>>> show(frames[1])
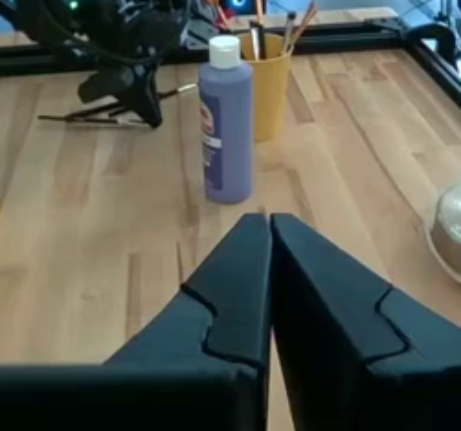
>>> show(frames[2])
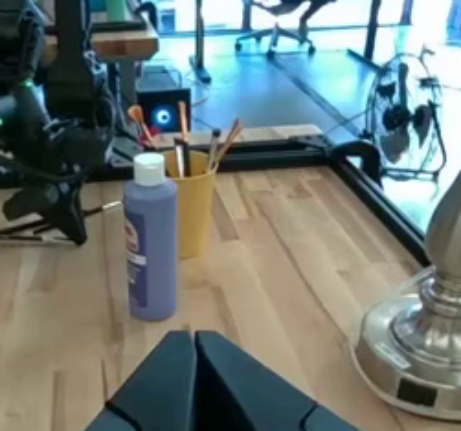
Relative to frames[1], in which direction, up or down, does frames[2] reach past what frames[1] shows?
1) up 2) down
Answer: 1
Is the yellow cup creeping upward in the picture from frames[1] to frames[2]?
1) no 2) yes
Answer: 1
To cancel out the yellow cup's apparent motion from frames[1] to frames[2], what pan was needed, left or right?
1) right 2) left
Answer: 2
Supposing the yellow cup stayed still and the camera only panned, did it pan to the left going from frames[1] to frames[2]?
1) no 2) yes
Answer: 1
